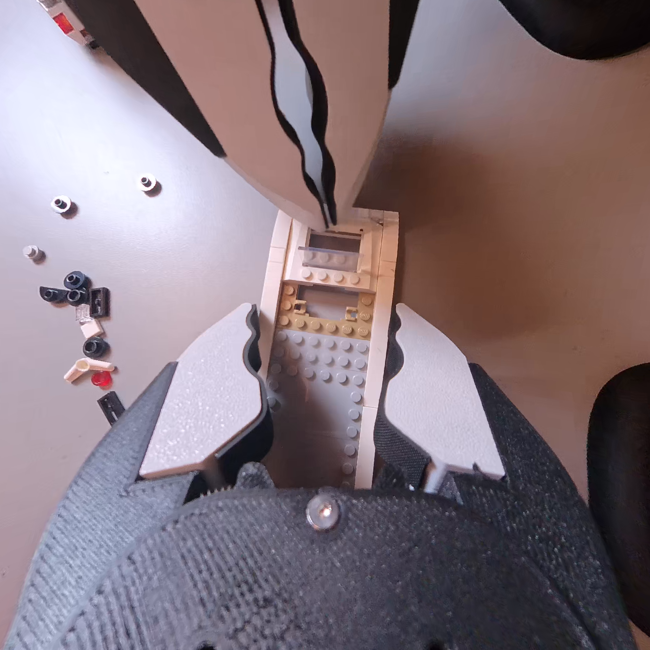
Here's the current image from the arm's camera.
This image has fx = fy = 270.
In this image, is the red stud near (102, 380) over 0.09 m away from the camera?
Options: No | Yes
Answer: Yes
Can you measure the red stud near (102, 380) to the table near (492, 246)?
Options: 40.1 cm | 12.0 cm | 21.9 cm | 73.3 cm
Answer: 21.9 cm
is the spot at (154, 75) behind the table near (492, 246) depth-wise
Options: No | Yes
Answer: No
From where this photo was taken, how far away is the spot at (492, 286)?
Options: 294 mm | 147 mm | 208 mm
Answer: 147 mm
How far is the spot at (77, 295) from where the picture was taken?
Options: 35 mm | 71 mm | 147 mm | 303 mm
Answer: 147 mm
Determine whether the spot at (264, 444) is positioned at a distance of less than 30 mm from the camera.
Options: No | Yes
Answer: No
